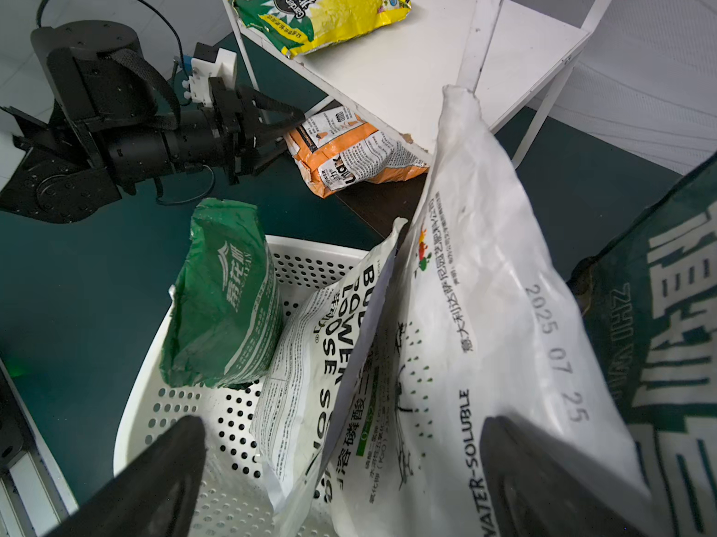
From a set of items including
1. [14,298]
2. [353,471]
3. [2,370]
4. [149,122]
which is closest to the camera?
[353,471]

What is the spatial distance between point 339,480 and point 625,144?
0.569 m

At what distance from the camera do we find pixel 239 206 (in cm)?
24.4

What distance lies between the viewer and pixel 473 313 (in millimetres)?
117

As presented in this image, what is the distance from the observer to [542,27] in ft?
1.030

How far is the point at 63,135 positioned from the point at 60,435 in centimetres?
30.0

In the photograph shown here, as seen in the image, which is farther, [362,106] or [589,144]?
[589,144]

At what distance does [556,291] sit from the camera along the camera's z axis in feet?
0.313

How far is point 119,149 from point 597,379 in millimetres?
339

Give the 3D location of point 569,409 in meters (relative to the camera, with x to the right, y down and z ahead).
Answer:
(0.054, 0.034, 0.085)

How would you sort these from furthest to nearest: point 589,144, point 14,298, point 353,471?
point 589,144 → point 14,298 → point 353,471

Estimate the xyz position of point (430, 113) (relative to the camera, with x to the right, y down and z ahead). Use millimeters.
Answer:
(60, -124, 269)

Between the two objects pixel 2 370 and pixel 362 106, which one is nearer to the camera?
pixel 362 106

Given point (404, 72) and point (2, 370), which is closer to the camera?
point (404, 72)

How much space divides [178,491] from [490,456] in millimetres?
87

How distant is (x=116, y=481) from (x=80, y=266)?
1.592 ft

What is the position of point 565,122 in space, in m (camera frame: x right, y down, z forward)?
(0.320, -0.214, 0.507)

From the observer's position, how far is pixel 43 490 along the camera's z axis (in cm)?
29.7

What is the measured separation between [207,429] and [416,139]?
13.27 inches

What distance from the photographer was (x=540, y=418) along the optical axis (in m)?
0.089

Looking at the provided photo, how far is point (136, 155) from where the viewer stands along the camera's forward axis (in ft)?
0.853

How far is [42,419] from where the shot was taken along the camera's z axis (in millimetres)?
325

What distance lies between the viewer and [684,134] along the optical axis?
0.431 metres
